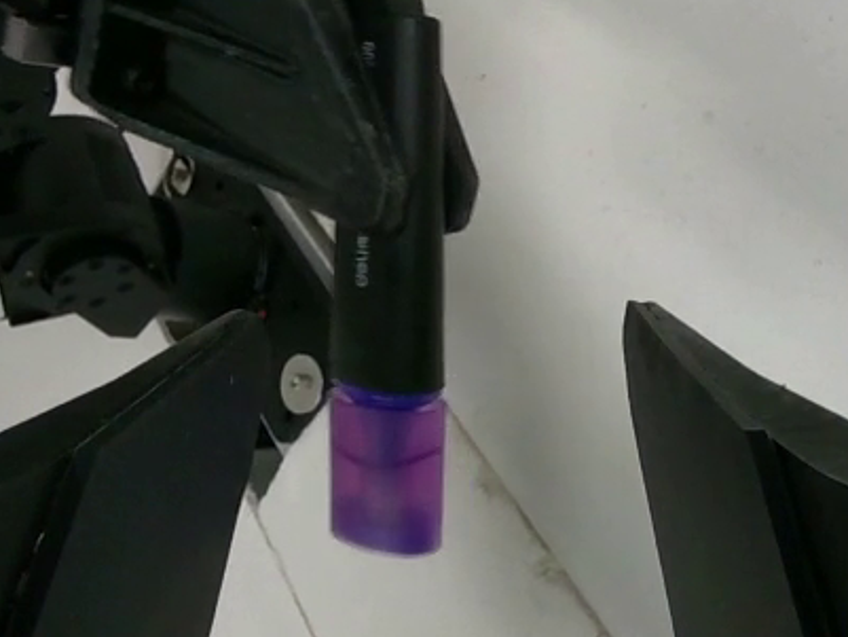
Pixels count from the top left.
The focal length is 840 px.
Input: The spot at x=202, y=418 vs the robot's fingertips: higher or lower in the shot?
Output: Lower.
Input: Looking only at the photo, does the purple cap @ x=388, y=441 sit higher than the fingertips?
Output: No.
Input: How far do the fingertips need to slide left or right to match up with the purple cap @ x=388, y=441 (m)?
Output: Left: 0.011 metres.
